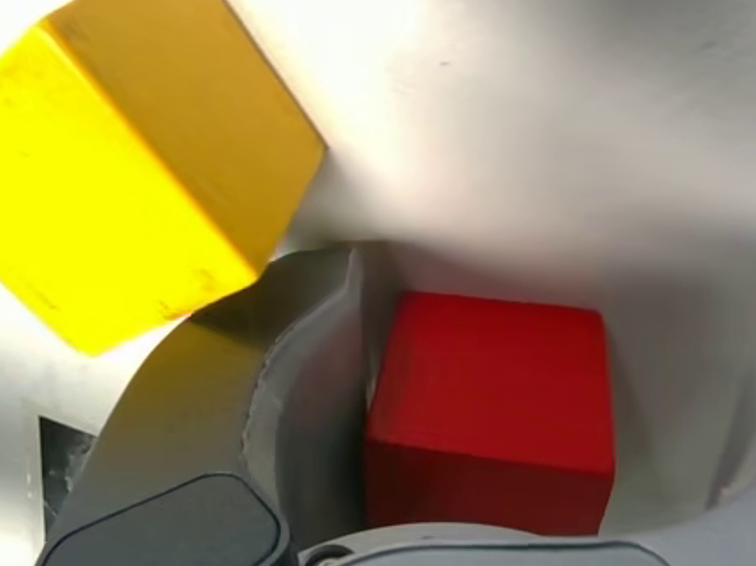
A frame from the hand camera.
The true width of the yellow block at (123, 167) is 2 inches.
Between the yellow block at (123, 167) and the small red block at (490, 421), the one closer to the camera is the yellow block.
